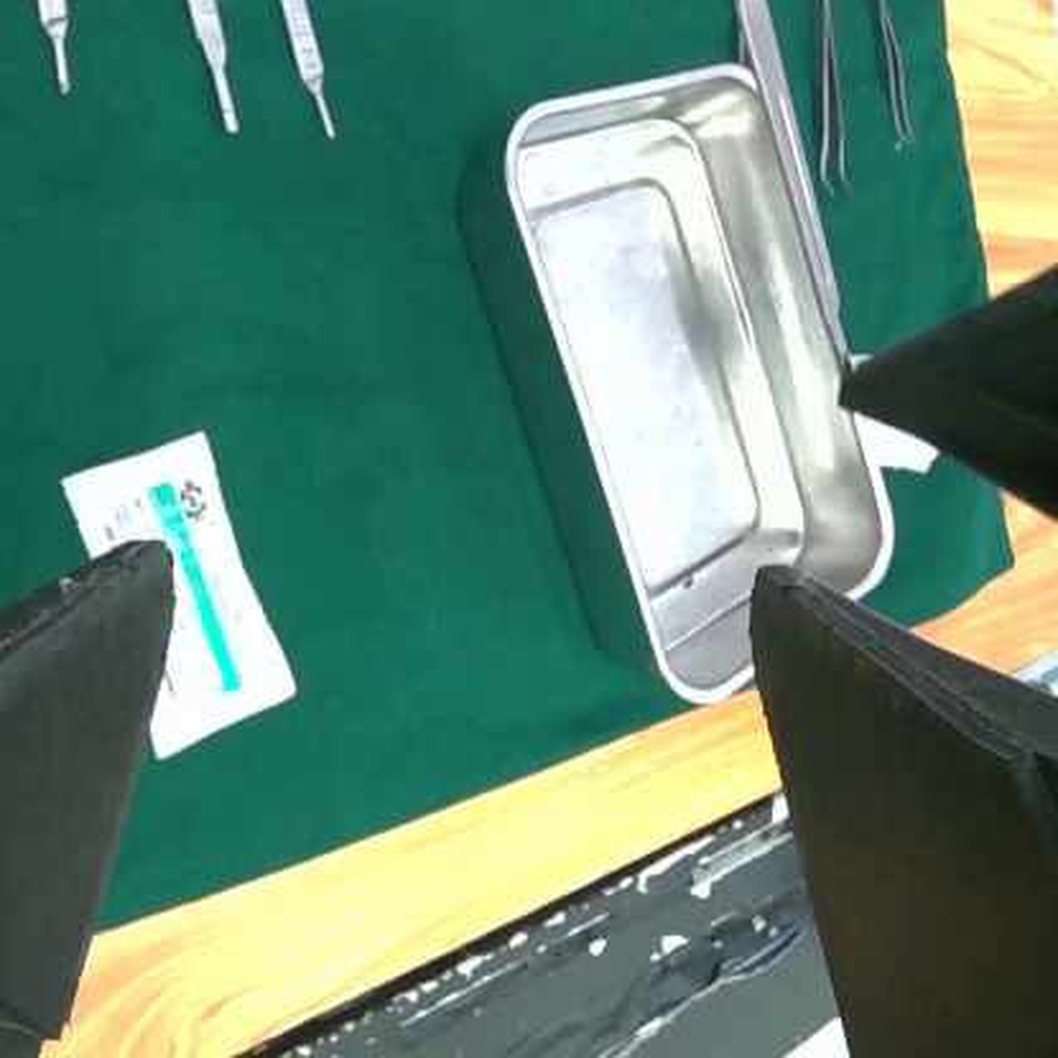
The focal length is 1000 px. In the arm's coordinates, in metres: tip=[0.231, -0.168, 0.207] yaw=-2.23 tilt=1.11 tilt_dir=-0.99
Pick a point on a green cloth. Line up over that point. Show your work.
Green cloth: at (14, 281)
Where the gripper would land: (122, 580)
Gap right in the picture ≈ -0.039 m
Gap up in the picture ≈ 0.088 m
Picture right, in the arm's axes = (cos(yaw), sin(yaw)) = (cos(-2.23), sin(-2.23)) = (-0.612, -0.790)
Picture up, in the arm's axes = (-sin(yaw), cos(yaw)) = (0.790, -0.612)
Move = gap right * picture right + gap up * picture up = -0.039 * (-0.612, -0.790) + 0.088 * (0.790, -0.612) = (0.093, -0.023) m
New position = tip + move = (0.231, -0.168) + (0.093, -0.023) = (0.324, -0.191) m
Length of the move = sqrt(0.093^2 + (-0.023)^2) = 0.096 m
Already lined up (within 0.02 m)? 0.096 >= 0.02, so no
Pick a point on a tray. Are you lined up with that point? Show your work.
Tray: at (659, 299)
Where the gripper would land: (122, 580)
Gap right in the picture ≈ 0.225 m
Gap up in the picture ≈ 0.130 m
Picture right, in the arm's axes = (cos(yaw), sin(yaw)) = (cos(-2.23), sin(-2.23)) = (-0.612, -0.790)
Picture up, in the arm's axes = (-sin(yaw), cos(yaw)) = (0.790, -0.612)
Move = gap right * picture right + gap up * picture up = 0.225 * (-0.612, -0.790) + 0.130 * (0.790, -0.612) = (-0.035, -0.257) m
New position = tip + move = (0.231, -0.168) + (-0.035, -0.257) = (0.196, -0.425) m
Length of the move = sqrt((-0.035)^2 + (-0.257)^2) = 0.259 m
Lined up (within 0.02 m)? 0.259 >= 0.02, so no
